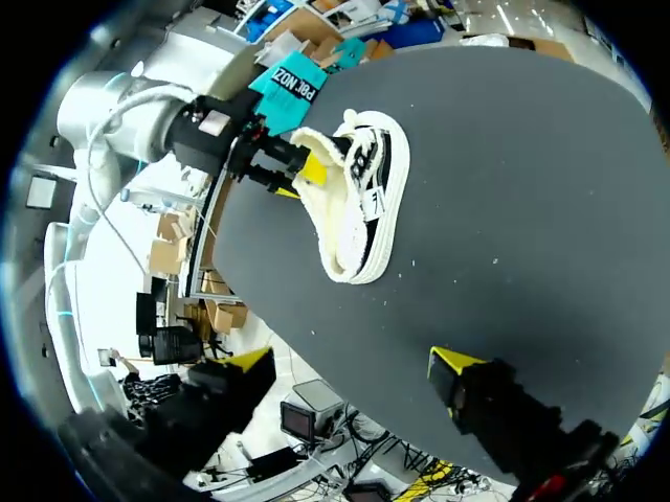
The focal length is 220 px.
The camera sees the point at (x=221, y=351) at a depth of 2309 mm.
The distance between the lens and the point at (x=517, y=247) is 181 mm.
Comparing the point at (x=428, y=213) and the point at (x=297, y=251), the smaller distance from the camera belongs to the point at (x=428, y=213).
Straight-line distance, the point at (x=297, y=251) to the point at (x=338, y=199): 159 mm.
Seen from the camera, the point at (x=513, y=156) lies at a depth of 186 mm.
